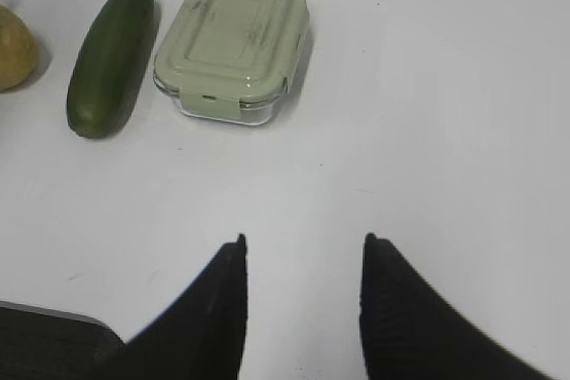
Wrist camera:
### Gripper's trailing side when heading for the cucumber, camera view: right or left?
a. right b. left
a

### If a tag for the gripper must sit beside it facing the cucumber, should it go on the gripper's left or right side?
a. left b. right
a

### Left or right: which direction should I push the pear to close its gap with the photo's centre line?
a. right b. left
a

